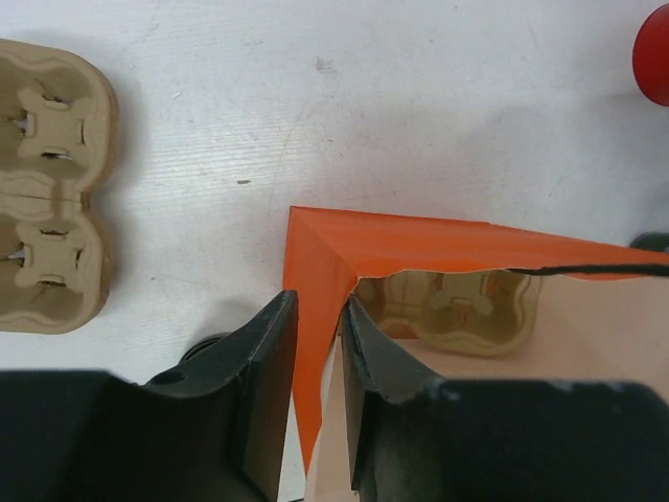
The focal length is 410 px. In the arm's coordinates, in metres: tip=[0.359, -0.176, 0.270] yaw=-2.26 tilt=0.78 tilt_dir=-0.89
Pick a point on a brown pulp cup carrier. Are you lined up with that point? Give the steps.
Brown pulp cup carrier: pixel (59, 109)
Where the gripper would land if lowered straight down: (281, 239)
Error right in the picture ≈ -0.178 m
Error up in the picture ≈ 0.110 m
Picture right, in the arm's axes = (cos(yaw), sin(yaw)) = (cos(-2.26), sin(-2.26)) = (-0.636, -0.772)
Picture up, in the arm's axes = (-sin(yaw), cos(yaw)) = (0.772, -0.636)
Move = error right × picture right + error up × picture up = -0.178 × (-0.636, -0.772) + 0.110 × (0.772, -0.636) = (0.198, 0.067) m
New position = tip + move = (0.359, -0.176) + (0.198, 0.067) = (0.557, -0.109) m
Distance to move = √(0.198² + 0.067²) = 0.209 m
Lined up (within 0.02 m)? 0.209 ≥ 0.02, so no
